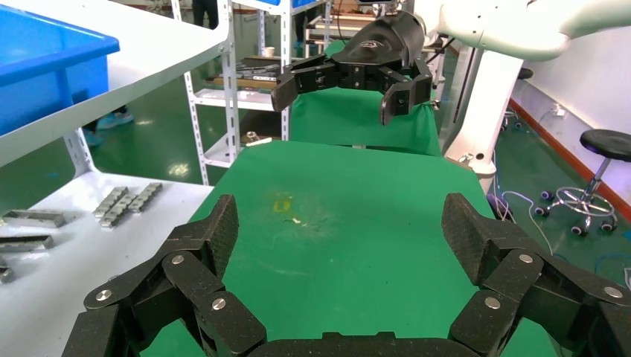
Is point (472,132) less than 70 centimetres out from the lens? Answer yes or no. No.
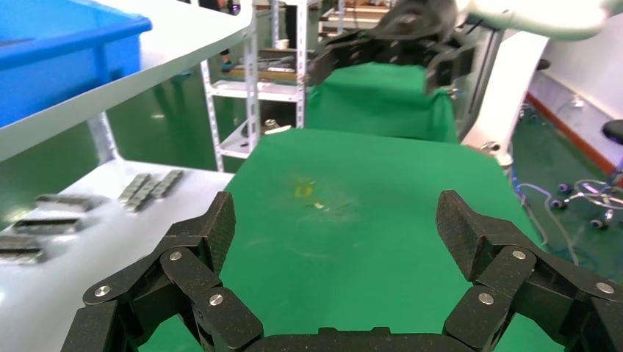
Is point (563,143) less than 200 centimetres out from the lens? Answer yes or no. No.
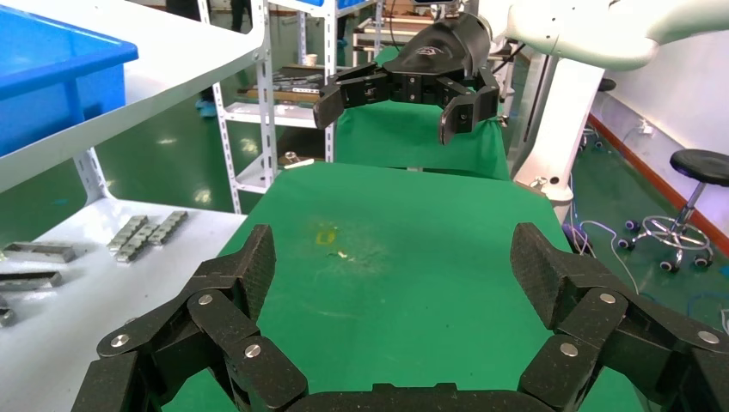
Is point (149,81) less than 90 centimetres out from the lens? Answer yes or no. Yes.
